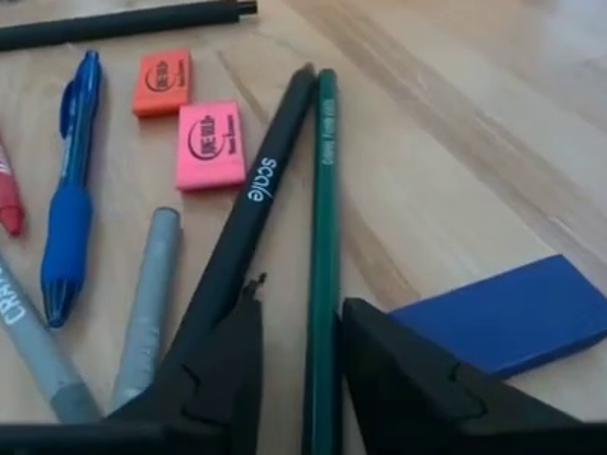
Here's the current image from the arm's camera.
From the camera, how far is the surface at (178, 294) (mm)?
77 millimeters
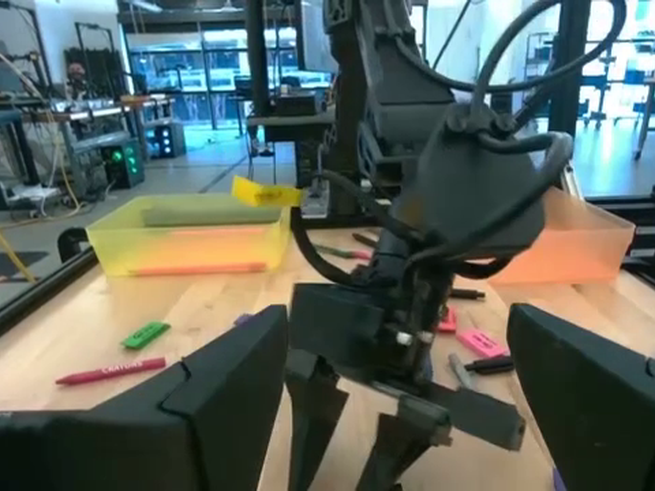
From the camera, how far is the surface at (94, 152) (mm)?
4692 millimeters
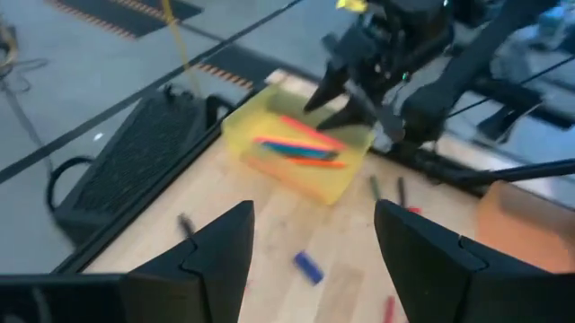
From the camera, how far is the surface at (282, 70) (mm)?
2519 millimeters
